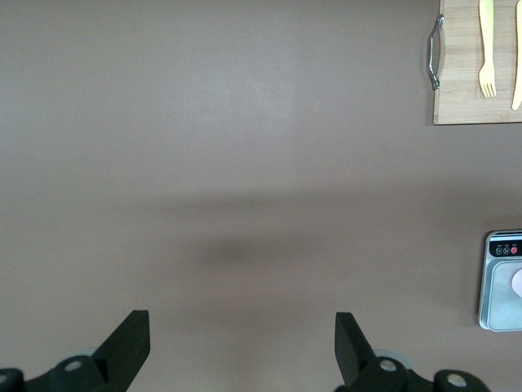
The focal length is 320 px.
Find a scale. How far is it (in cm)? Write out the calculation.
Pixel: (499, 281)
Edge pixels: (499, 231), (499, 331)
Apparent span = 331 − 231 = 100 px
Physical span ≈ 19.7 cm
Depth = focal length × physical span ÷ apparent span = 320 × 19.7 ÷ 100 = 63.0 cm
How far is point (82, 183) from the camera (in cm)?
55.7
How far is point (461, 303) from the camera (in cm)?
62.8
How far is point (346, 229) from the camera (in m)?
0.591
